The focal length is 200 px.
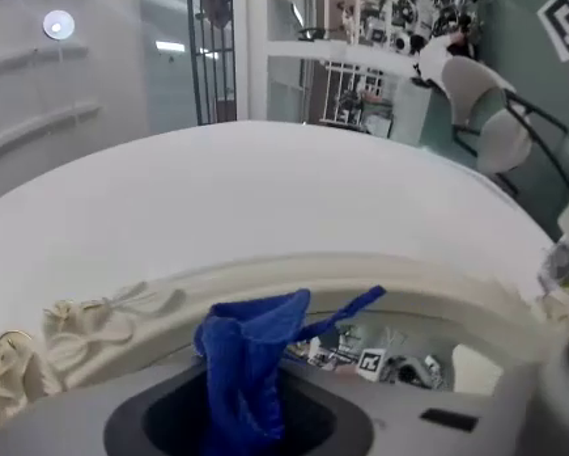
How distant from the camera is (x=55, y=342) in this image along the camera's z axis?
58 millimetres

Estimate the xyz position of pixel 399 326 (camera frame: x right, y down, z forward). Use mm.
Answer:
(124, 96, 185)

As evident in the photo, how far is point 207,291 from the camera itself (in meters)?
0.131

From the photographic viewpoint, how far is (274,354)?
0.082 m

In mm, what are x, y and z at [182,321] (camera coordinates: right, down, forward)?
(-67, 63, 110)

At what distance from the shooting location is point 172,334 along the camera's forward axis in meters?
0.105

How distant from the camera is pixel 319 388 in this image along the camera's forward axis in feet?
0.219

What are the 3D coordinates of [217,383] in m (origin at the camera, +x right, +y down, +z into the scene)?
(-0.026, 0.068, 0.067)

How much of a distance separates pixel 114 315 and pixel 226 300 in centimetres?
8.2

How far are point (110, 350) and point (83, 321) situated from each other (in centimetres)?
2.8

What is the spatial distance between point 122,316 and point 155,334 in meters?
0.027

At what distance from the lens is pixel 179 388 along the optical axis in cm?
5.6

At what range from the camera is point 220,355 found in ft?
0.239

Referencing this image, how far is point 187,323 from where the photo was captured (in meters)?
0.112

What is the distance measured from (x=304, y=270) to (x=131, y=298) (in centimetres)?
13.7

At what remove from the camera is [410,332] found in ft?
0.607

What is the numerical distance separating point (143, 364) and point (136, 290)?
0.056 metres
